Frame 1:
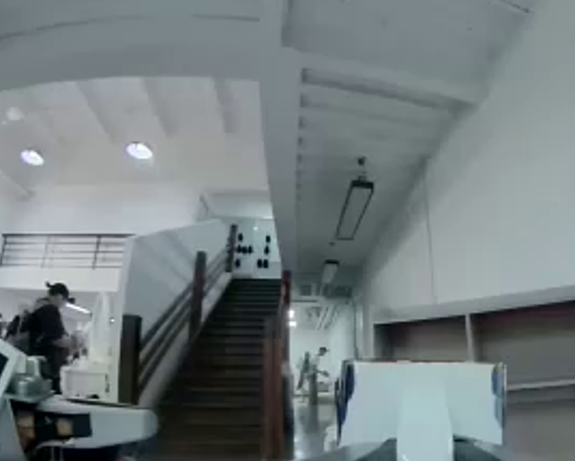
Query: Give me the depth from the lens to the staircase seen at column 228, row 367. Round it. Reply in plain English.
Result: Estimated at 4.1 meters.
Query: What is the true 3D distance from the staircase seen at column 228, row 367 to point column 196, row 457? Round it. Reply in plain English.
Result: About 1.3 meters, straight-line.
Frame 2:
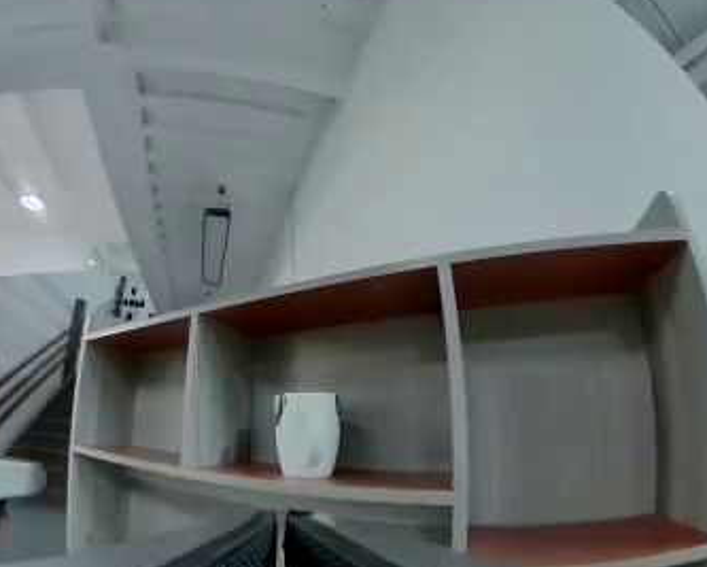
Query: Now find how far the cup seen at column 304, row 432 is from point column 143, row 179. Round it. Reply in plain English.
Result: Estimated: 2.4 meters.
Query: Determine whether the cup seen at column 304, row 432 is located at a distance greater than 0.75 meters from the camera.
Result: nope
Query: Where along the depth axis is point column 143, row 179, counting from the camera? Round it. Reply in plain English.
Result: Its depth is about 2.0 meters.
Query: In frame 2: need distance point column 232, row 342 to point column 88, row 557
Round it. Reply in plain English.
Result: About 0.4 meters, straight-line.
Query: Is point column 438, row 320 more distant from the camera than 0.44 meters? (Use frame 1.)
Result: yep
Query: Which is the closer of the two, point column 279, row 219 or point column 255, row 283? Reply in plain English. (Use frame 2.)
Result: Point column 279, row 219.
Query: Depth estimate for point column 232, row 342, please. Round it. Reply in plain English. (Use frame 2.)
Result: Estimated at 0.4 meters.
